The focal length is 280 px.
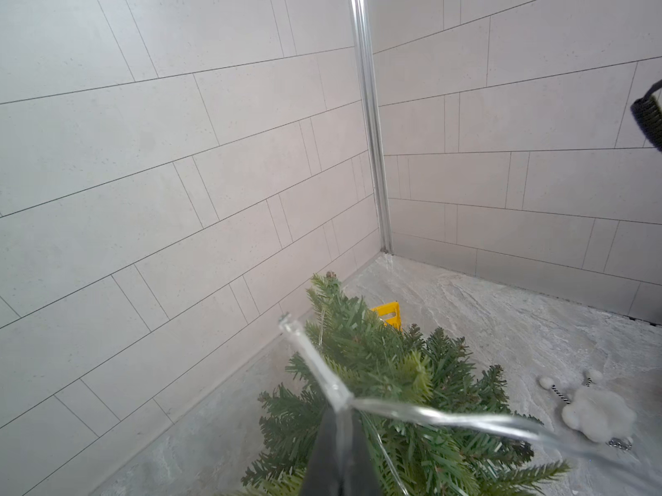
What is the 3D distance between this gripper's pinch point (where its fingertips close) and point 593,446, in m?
0.530

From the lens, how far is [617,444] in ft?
1.237

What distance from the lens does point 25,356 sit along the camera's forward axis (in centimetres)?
45.7

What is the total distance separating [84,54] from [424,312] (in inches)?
30.39

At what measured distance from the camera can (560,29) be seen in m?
0.499

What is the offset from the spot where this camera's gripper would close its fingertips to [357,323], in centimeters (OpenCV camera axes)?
(1.6, -0.2, 10.6)

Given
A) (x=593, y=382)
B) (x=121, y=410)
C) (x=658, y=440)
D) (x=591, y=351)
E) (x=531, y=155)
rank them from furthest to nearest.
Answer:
1. (x=531, y=155)
2. (x=121, y=410)
3. (x=591, y=351)
4. (x=593, y=382)
5. (x=658, y=440)

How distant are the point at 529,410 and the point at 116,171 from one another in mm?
790

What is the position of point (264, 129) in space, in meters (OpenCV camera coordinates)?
(-0.147, -0.244, 0.630)

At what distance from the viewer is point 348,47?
2.396ft

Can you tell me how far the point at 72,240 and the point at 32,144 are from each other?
0.449 ft

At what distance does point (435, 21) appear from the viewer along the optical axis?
63.3cm

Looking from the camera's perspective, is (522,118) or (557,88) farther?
(522,118)

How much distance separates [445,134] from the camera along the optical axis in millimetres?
721

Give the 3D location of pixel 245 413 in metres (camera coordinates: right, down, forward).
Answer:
(-0.175, 0.319, 0.563)

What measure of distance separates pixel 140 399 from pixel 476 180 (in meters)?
0.912

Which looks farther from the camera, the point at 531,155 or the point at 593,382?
the point at 531,155

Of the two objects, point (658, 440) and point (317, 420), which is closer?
point (317, 420)

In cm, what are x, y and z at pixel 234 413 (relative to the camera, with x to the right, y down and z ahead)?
(-19.9, 32.2, 56.9)

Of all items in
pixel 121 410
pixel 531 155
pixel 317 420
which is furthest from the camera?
pixel 531 155

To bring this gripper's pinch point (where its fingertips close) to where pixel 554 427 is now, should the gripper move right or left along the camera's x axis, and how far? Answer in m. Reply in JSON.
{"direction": "right", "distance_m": 0.351}

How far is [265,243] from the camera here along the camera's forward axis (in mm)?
692

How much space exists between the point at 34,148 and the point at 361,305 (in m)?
0.524

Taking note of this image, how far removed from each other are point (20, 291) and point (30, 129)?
0.228m

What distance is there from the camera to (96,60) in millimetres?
440

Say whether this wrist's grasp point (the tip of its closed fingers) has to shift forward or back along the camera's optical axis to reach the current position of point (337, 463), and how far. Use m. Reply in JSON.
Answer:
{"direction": "back", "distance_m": 0.026}

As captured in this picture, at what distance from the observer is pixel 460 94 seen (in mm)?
660
